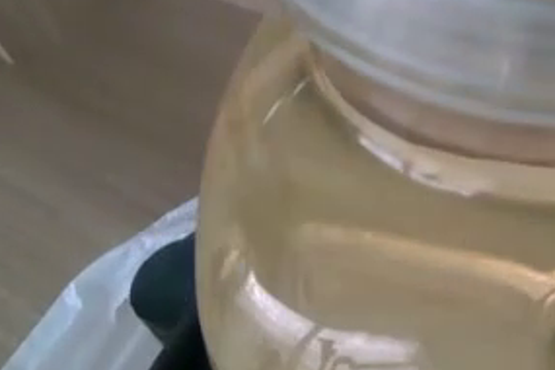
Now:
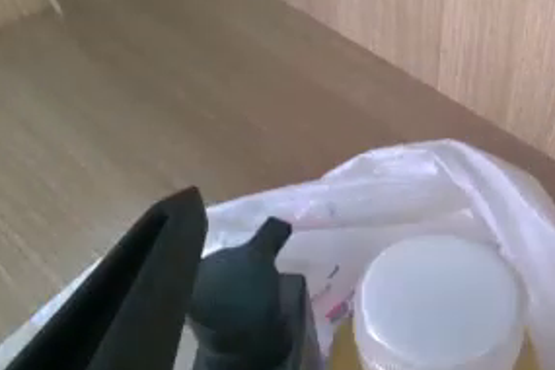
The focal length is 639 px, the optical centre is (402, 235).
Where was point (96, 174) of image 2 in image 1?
[69, 211]
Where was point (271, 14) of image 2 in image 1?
[220, 20]
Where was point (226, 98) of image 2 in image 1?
[188, 110]
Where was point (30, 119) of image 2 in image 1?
out of view
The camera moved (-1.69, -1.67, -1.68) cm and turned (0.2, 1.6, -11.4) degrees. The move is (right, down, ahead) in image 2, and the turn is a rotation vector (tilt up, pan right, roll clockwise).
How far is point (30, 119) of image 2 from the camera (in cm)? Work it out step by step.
In image 1: out of view, so can't triangulate
Depth by eye ≈ 45.6 cm
